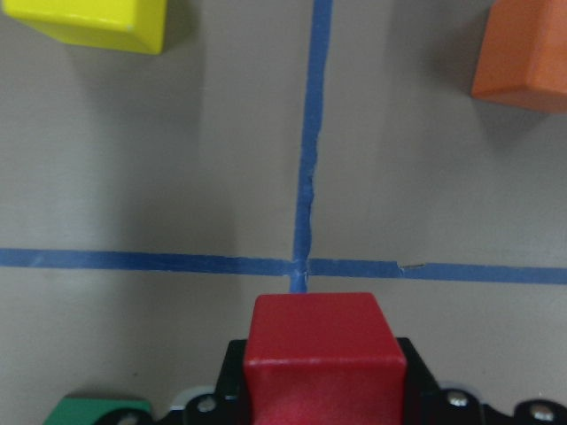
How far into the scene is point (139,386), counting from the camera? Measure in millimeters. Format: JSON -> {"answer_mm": 244}
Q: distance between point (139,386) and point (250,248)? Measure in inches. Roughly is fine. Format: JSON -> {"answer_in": 4}
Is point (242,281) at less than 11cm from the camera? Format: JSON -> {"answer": false}
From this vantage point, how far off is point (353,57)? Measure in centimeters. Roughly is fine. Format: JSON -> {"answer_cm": 21}
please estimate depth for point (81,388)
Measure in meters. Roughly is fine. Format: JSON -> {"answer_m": 0.24}
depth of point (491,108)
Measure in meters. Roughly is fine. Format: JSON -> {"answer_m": 0.22}
